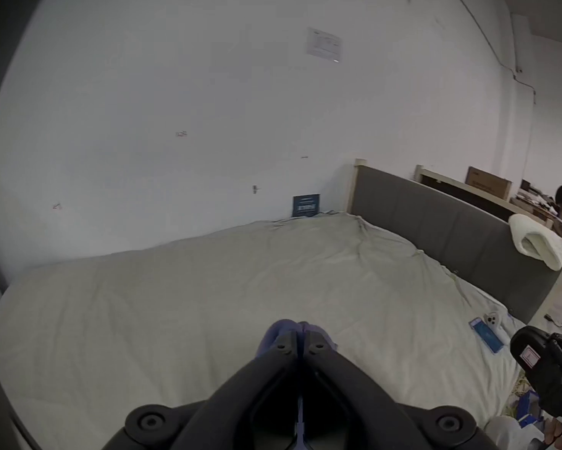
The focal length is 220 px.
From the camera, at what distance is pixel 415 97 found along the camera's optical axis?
1.26 meters

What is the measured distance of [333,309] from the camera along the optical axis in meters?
0.58

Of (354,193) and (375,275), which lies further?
(354,193)

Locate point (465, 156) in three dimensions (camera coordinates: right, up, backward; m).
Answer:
(2.298, 0.929, -1.981)

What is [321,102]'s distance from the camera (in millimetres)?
1018

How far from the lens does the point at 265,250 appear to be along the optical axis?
873 millimetres

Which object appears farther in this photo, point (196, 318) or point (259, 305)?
point (259, 305)

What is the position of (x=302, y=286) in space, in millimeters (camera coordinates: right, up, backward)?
(66, -198, -673)

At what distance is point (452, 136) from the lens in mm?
1679

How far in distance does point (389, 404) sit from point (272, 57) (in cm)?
114.2

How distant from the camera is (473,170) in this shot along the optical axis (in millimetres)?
2186

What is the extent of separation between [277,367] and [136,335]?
1.942 ft

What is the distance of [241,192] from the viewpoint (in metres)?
1.05

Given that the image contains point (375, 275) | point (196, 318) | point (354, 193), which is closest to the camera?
point (196, 318)

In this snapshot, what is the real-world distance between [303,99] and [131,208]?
37.69 inches

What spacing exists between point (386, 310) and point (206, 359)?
1.706 feet

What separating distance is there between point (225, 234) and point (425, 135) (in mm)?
1765

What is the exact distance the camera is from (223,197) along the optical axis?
1.01 metres

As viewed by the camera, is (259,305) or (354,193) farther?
(354,193)

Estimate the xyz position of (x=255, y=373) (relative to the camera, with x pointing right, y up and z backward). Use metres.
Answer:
(-0.011, -0.055, -0.068)

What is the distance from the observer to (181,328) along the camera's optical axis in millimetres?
498

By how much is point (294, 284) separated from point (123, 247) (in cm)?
82.2

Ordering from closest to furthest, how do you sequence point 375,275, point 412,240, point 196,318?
point 196,318 < point 375,275 < point 412,240
